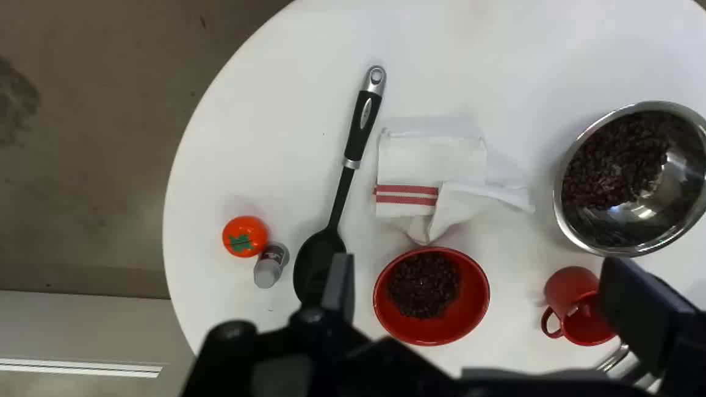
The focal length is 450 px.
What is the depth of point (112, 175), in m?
1.45
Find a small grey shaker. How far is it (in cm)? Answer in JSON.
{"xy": [270, 266], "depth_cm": 59.6}
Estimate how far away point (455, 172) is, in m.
0.55
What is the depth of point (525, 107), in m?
0.55
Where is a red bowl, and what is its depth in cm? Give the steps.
Location: (470, 311)
Edges: (373, 296), (489, 296)
Span in pixels = 489 - 373 = 116 px
Actual span: about 15.2 cm
Distance = focal length * actual span / span in pixels = 450 * 15.2 / 116 = 59.0 cm
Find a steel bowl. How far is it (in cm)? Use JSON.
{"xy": [643, 183], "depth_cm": 56.6}
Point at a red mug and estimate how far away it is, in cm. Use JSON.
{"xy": [570, 286], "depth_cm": 58.1}
